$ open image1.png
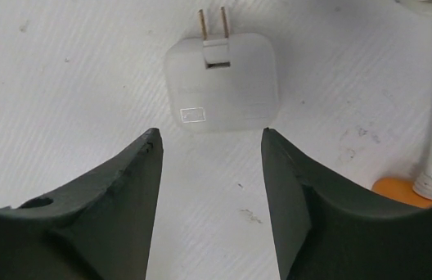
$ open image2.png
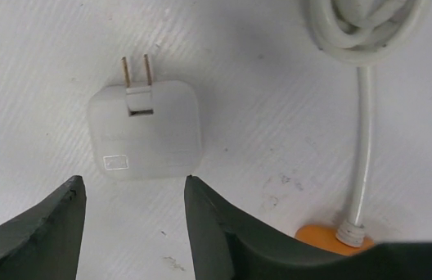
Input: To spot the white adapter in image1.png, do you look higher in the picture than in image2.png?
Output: yes
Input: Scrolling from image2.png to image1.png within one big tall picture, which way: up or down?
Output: down
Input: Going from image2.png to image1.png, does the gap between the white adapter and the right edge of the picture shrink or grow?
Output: shrink
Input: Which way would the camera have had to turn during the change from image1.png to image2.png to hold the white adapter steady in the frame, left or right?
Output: left
